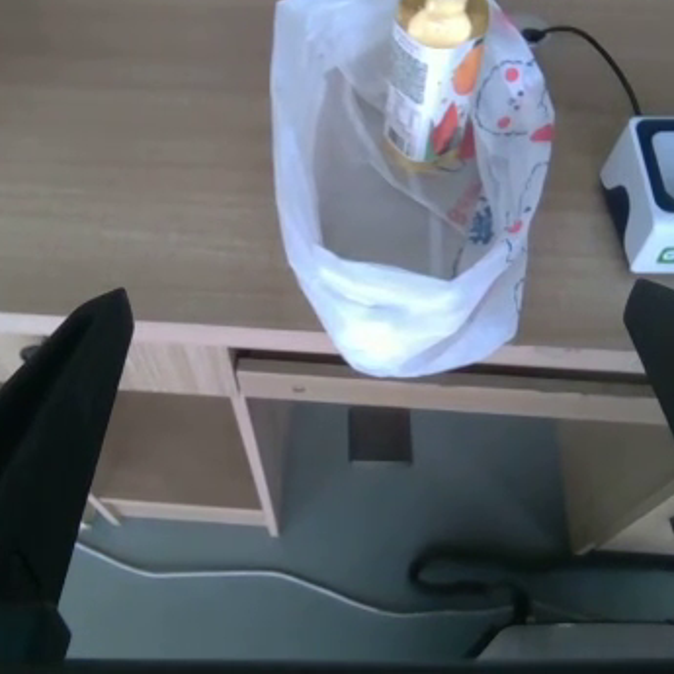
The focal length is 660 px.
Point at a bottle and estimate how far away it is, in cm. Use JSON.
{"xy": [444, 8], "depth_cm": 45.0}
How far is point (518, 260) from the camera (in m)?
0.47
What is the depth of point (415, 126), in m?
0.52
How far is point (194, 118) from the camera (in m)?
0.60
